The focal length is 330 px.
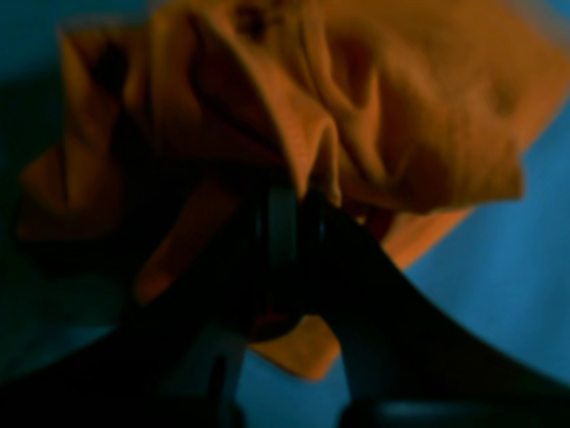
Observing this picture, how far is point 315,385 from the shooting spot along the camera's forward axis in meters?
0.167

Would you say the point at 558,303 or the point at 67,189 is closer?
the point at 67,189

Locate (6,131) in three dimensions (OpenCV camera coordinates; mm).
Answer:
(-156, -47, 186)

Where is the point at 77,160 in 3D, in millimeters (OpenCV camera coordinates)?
(-85, -22, 135)

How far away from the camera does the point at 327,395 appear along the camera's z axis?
0.166 meters

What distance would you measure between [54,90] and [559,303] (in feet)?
1.042

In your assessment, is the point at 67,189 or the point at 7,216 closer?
the point at 67,189

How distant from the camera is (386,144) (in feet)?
0.381

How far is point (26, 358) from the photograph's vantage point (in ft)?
0.544

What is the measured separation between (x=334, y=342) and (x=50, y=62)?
0.227m

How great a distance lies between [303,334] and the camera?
0.167 metres

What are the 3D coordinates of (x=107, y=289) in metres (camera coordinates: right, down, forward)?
(-0.094, 0.040, 0.175)

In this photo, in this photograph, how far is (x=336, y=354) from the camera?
167mm

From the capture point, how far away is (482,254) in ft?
0.602

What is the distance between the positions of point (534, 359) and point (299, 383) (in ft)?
0.430

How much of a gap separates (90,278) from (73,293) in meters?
0.011

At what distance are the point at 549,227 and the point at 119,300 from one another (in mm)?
250

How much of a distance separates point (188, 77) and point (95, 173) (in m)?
0.060

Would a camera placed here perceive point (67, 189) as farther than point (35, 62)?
No

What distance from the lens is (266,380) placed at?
0.166 m

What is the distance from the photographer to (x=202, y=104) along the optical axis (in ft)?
0.382
